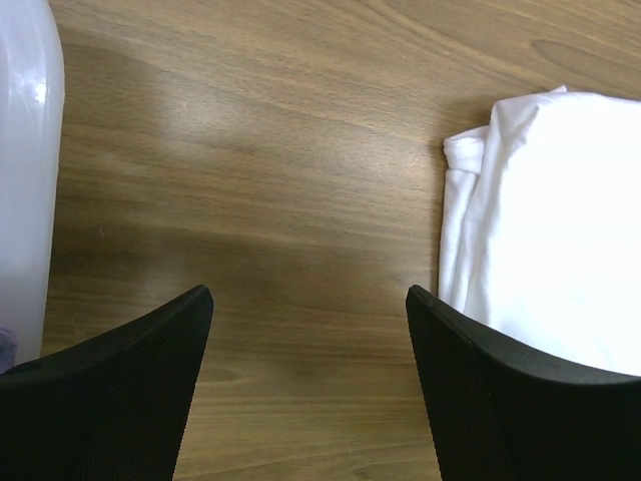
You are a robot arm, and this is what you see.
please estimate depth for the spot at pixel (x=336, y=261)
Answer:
222 mm
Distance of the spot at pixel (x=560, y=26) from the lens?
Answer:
226 mm
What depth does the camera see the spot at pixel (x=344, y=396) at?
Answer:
243 mm
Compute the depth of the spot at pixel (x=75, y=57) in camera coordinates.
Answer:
169 mm
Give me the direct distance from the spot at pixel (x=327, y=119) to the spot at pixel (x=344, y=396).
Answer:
164 mm
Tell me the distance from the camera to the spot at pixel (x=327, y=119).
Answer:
203 mm
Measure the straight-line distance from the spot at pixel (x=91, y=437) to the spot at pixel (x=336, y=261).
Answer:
159 mm
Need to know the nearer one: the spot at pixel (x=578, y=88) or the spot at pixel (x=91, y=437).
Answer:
The spot at pixel (x=91, y=437)
